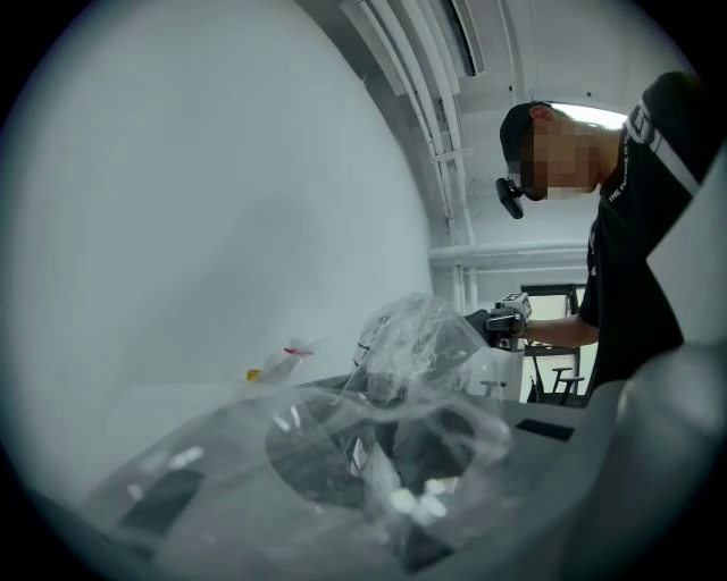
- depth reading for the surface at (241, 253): 270 mm
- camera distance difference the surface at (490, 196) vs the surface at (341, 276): 1492 mm
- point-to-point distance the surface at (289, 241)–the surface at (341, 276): 207 mm
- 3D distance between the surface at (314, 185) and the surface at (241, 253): 294 mm
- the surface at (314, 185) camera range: 433 mm
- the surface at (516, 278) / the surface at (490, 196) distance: 1267 mm
